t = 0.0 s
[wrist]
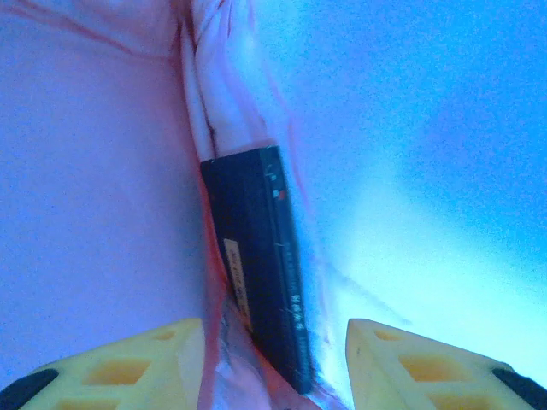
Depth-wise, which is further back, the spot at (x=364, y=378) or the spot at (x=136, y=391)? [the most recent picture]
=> The spot at (x=364, y=378).
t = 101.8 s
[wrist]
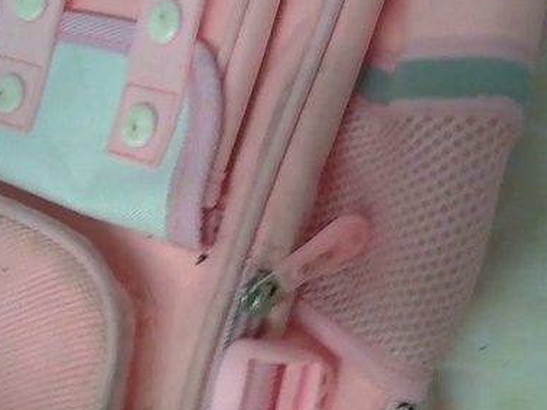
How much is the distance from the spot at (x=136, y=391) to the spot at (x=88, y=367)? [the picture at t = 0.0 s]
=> 15 mm.
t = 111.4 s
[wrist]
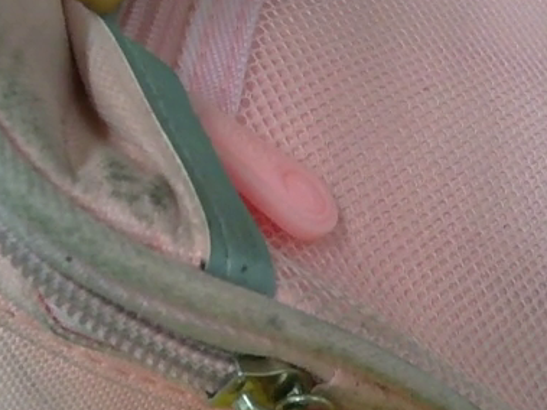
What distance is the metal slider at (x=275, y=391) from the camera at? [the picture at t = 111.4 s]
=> 76 mm.
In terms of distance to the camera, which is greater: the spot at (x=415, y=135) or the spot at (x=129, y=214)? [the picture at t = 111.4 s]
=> The spot at (x=415, y=135).
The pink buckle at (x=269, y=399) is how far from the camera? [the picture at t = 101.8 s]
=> 167 mm.
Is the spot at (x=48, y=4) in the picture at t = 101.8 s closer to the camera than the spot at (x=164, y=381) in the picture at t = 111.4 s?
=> No.
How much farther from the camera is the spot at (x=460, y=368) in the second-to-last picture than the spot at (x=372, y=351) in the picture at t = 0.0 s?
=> 109 mm.
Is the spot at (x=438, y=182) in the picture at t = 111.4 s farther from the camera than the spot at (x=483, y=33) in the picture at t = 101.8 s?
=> No.
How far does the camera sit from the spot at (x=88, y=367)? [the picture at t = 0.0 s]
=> 65 mm.
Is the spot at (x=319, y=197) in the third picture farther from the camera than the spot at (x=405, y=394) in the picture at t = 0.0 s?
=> Yes.
